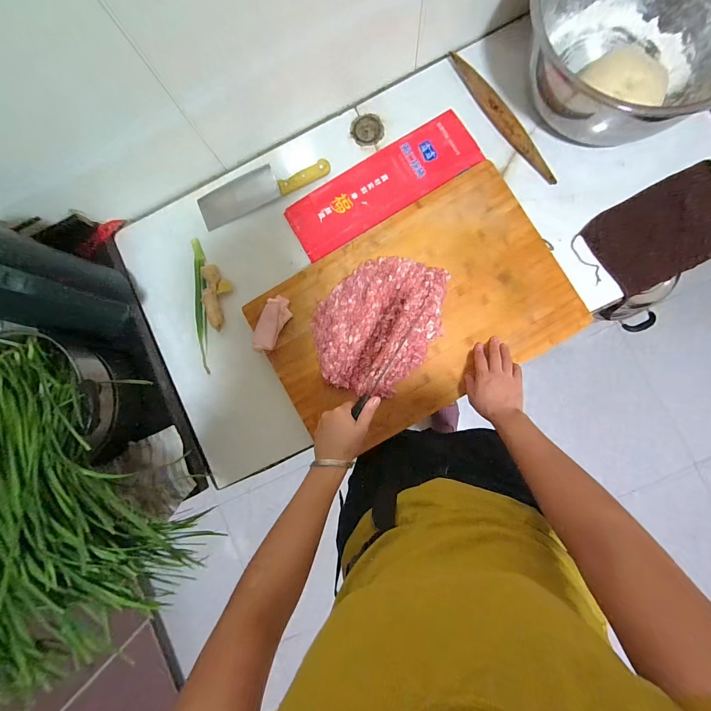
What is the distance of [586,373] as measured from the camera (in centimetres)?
126.1

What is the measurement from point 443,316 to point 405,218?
8.06 inches

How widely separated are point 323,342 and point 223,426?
11.20 inches

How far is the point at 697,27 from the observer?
60.4 cm

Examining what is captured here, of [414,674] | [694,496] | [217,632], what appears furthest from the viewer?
[694,496]

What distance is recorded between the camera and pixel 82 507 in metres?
0.395

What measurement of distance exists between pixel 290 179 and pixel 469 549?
702 mm

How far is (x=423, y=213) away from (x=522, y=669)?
2.062ft

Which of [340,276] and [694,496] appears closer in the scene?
[340,276]

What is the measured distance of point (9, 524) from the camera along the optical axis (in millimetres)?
379

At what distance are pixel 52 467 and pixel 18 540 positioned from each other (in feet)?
0.265

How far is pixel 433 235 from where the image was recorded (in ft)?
2.016

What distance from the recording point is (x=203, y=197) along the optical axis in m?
0.675

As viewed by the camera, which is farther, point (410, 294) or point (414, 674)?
point (410, 294)

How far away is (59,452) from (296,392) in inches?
13.66

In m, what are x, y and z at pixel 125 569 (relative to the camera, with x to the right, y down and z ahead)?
(-0.296, 0.275, 0.410)

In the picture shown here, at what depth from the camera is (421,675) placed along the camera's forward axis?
0.197m

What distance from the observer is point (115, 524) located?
0.409 metres

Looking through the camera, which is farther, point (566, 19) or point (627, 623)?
point (566, 19)

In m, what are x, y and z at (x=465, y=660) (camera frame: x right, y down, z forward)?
(0.069, 0.191, 0.199)

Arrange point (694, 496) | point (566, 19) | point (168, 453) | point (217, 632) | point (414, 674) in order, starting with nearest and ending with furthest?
1. point (414, 674)
2. point (217, 632)
3. point (168, 453)
4. point (566, 19)
5. point (694, 496)

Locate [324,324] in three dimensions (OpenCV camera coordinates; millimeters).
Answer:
(-59, -59, 617)

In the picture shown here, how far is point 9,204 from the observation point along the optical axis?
0.620 m
